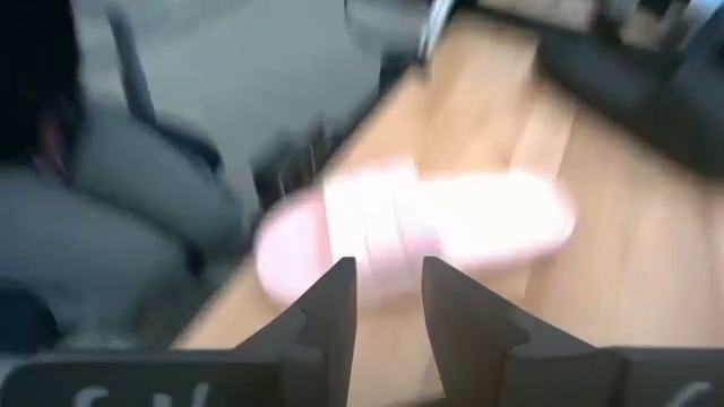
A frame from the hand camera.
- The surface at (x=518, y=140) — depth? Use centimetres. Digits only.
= 39.8
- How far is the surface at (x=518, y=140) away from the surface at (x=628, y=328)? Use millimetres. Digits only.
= 208
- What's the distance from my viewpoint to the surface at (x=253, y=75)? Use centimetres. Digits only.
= 172.2
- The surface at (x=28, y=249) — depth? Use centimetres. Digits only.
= 50.3
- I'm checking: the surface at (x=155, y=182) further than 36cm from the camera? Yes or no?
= Yes.
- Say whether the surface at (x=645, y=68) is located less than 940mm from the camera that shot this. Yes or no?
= Yes.
